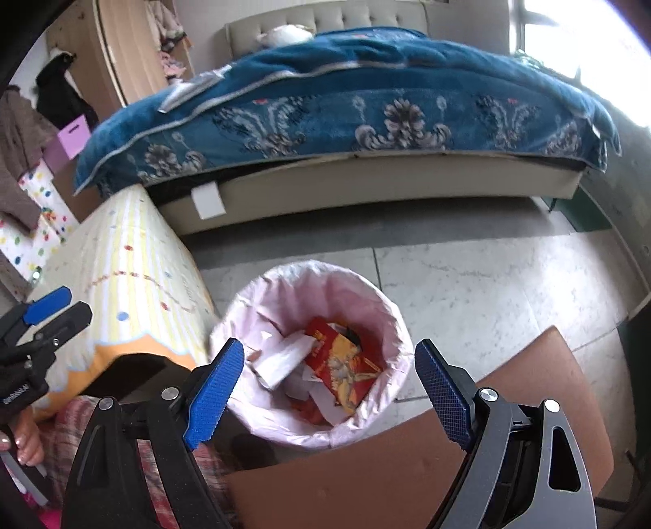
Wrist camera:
Give an estimate of the distance between the pink liner at (x=379, y=303) and the brown stool seat at (x=529, y=387).
234 mm

Along the viewing direction, how far away is the spot at pixel (x=498, y=381)?
221 mm

Let me check the distance from the floor at (x=488, y=277) to the yellow striped cloth at (x=134, y=265).
821 mm

If you stretched a string from the spot at pixel (x=344, y=418) straight to the spot at pixel (x=498, y=381), how long would it be?
242 mm

Depth estimate for the blue blanket at (x=346, y=102), please.
417 mm

In terms of distance to the camera, which is greater: the yellow striped cloth at (x=134, y=265) or the brown stool seat at (x=529, y=387)?
The yellow striped cloth

